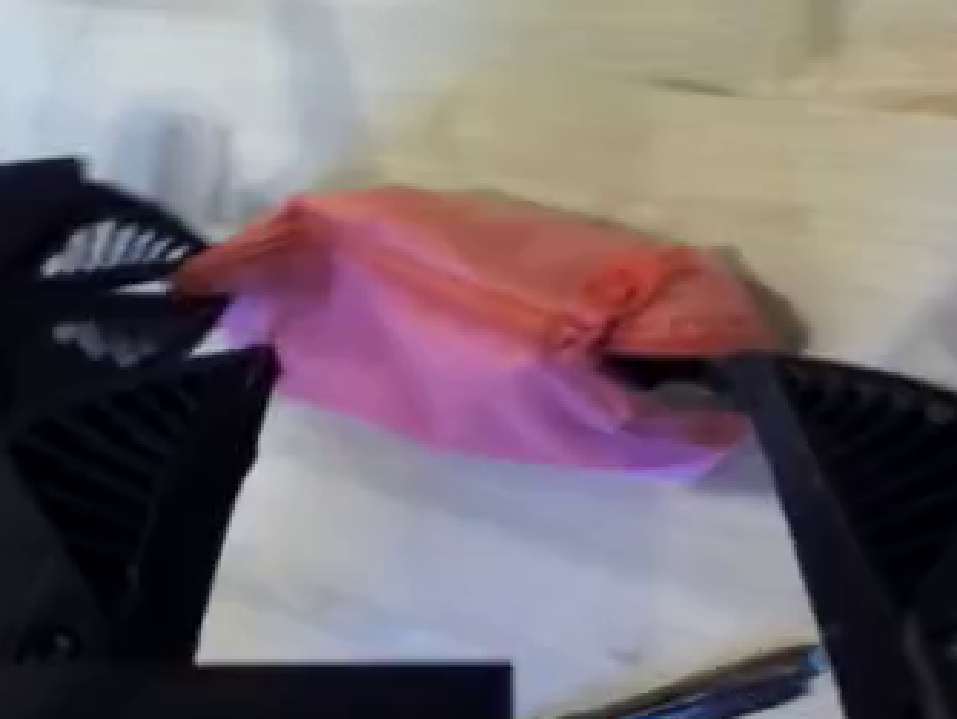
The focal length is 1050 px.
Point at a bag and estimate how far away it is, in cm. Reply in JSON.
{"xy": [439, 305], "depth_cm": 33.9}
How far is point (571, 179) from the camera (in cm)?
40.4
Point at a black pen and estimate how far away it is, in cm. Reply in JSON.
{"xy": [746, 688], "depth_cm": 36.1}
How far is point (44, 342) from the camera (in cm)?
34.4
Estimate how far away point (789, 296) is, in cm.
36.7
